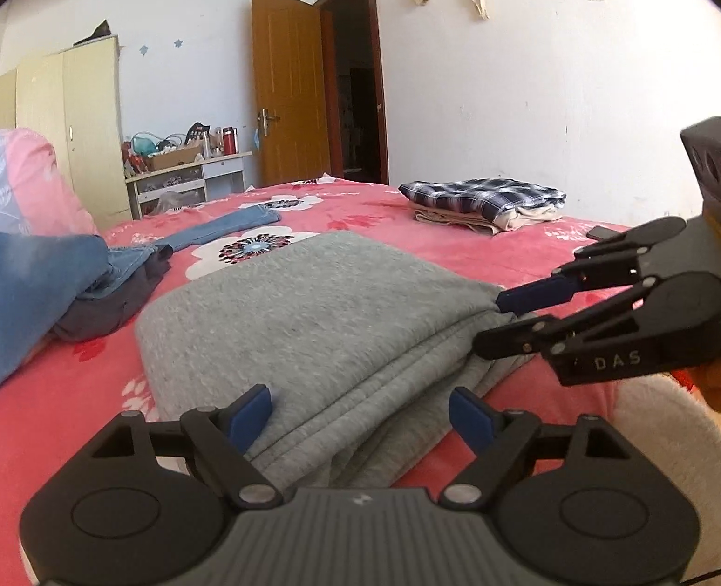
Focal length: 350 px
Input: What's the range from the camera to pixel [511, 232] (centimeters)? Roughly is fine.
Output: 54 cm
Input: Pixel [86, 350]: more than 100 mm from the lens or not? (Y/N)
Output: Y
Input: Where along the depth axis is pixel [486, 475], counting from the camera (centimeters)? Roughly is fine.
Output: 6 cm
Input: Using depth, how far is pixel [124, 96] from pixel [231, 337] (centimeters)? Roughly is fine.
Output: 297 cm
